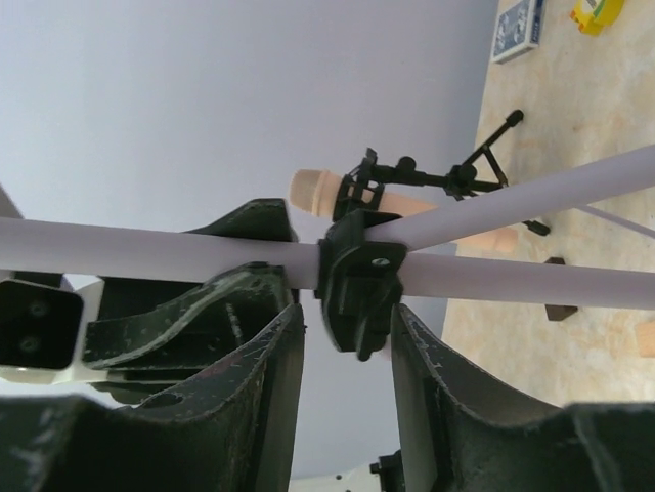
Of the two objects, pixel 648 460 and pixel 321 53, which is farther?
pixel 321 53

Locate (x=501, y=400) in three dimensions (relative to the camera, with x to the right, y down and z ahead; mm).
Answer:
(28, 25, 70)

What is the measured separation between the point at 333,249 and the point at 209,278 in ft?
0.164

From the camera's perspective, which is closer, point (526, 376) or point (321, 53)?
point (526, 376)

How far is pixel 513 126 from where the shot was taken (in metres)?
0.544

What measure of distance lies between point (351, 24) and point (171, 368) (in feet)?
2.009

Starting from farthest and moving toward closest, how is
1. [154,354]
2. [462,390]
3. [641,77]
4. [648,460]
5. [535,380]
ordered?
[535,380], [641,77], [154,354], [462,390], [648,460]

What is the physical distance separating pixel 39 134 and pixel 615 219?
73.3cm

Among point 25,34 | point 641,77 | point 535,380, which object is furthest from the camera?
point 25,34

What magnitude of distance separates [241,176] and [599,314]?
52.3 cm

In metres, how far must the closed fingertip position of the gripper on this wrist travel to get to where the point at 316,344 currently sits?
0.653

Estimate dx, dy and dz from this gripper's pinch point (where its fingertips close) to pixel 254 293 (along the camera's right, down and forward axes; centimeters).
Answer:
(-3.4, -0.4, 1.9)

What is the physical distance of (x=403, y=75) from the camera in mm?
694

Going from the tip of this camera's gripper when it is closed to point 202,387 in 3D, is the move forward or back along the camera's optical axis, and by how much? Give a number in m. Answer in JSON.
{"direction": "back", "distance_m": 0.069}

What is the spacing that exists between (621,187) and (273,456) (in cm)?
13.2

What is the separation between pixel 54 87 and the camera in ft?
2.122

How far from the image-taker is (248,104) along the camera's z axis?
2.225ft

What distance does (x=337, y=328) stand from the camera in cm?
17.3

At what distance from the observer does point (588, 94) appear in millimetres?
422

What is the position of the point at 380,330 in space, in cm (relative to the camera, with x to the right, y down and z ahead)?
(2.1, 3.3, 17.0)

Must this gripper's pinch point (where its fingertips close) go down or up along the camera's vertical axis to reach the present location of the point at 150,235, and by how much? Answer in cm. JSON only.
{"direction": "up", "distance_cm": 2.6}

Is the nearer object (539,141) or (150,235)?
(150,235)

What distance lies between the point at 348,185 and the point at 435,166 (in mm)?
345

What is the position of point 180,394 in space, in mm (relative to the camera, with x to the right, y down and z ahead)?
(-25, 25, 77)

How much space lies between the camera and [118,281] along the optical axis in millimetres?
232

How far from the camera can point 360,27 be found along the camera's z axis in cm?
67.2

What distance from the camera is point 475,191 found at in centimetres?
53.1
